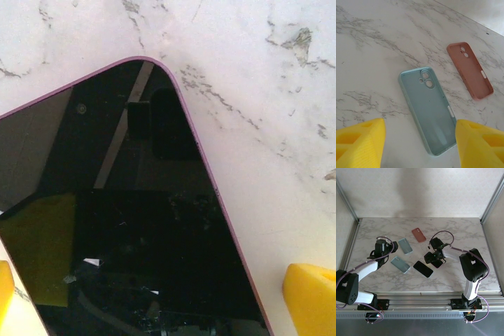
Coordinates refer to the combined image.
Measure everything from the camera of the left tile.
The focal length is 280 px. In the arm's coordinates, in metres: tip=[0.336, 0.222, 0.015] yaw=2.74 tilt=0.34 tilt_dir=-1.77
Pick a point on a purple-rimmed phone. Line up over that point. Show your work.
Purple-rimmed phone: pixel (112, 210)
Spot straight below the gripper: (148, 276)
Gap right in the picture ≈ -0.011 m
Gap up in the picture ≈ 0.024 m
Picture right, in the arm's axes = (cos(yaw), sin(yaw)) = (cos(2.74), sin(2.74)) = (-0.920, 0.391)
Picture up, in the arm's axes = (-sin(yaw), cos(yaw)) = (-0.391, -0.920)
Move = gap right × picture right + gap up × picture up = -0.011 × (-0.920, 0.391) + 0.024 × (-0.391, -0.920) = (0.001, -0.026) m
New position = tip + move = (0.336, 0.222) + (0.001, -0.026) = (0.337, 0.196) m
Length of the move = √(0.001² + (-0.026)²) = 0.026 m
Lined up before the move (within 0.02 m)? 0.026 ≥ 0.02, so no
